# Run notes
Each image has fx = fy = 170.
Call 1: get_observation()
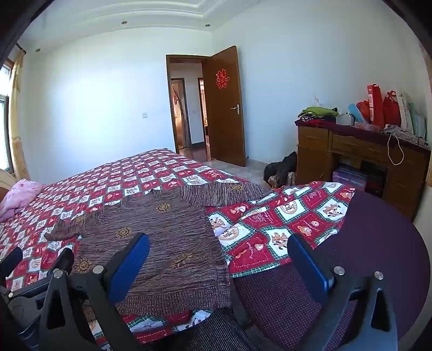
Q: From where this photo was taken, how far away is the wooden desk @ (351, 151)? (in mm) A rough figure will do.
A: 906 millimeters
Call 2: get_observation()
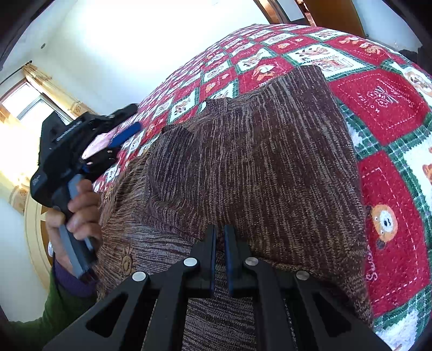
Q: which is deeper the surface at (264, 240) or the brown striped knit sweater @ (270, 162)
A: The brown striped knit sweater @ (270, 162)
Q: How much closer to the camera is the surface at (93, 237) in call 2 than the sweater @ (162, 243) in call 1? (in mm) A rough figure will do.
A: 233 millimeters
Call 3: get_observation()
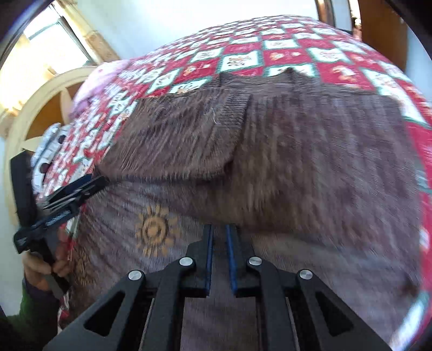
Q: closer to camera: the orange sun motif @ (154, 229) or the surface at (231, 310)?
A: The surface at (231, 310)
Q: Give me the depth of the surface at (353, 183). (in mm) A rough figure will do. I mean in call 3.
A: 95 millimeters
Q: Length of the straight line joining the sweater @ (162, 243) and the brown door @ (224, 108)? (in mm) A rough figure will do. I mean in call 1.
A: 2692 millimeters
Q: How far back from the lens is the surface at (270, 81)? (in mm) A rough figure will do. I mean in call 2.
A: 153 millimeters
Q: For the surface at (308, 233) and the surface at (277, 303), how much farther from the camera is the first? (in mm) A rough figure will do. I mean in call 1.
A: 139 millimeters
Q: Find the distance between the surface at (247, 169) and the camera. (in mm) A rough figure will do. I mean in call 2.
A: 130 millimeters
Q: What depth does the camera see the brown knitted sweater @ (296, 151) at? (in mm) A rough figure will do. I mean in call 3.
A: 125 millimeters
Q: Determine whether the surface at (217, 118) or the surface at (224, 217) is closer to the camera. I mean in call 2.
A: The surface at (224, 217)
